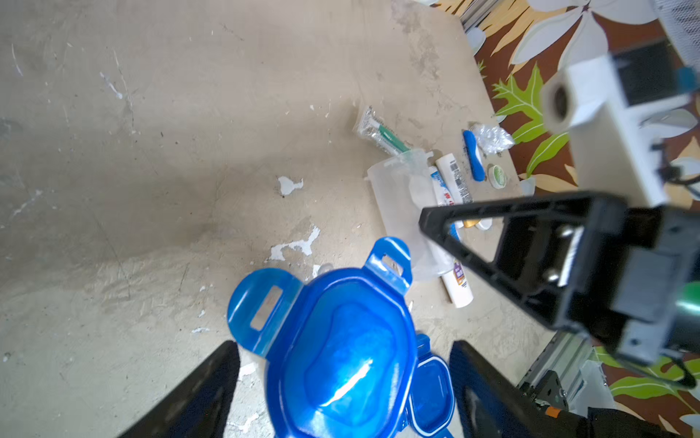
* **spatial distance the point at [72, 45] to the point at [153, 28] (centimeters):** 6.8
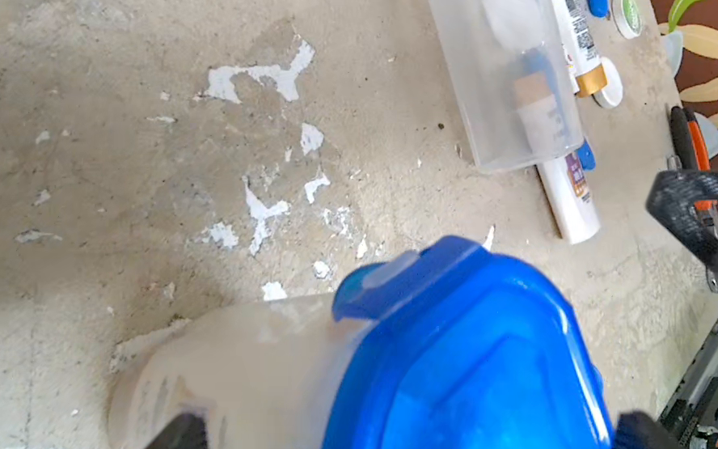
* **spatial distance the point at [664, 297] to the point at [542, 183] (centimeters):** 21.0
